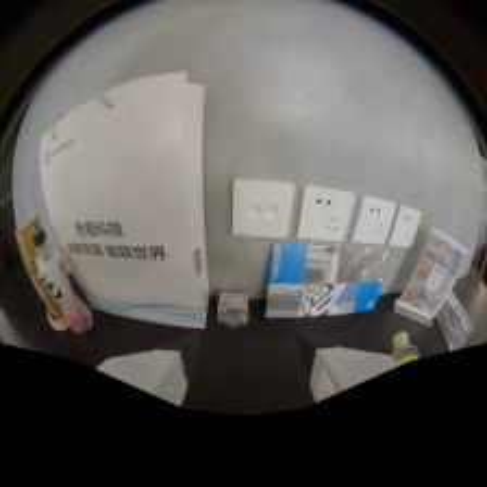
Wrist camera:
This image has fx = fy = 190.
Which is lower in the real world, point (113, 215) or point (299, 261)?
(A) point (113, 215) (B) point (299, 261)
B
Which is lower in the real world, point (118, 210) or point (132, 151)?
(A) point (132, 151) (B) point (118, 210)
B
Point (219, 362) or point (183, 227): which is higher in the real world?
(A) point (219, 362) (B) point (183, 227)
B
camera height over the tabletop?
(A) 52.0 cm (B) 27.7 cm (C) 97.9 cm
B
